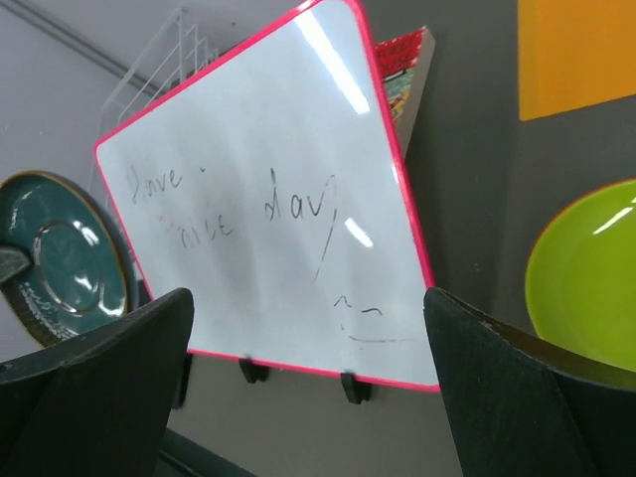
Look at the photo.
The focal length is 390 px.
In the real scene, pixel (333, 179) and pixel (416, 367) are separated by 6in, point to point.
In the real scene, pixel (220, 358) and pixel (581, 21) are separated by 21in, point to point.
In the real scene, pixel (8, 208) and pixel (600, 389) are separated by 13in, point to point.
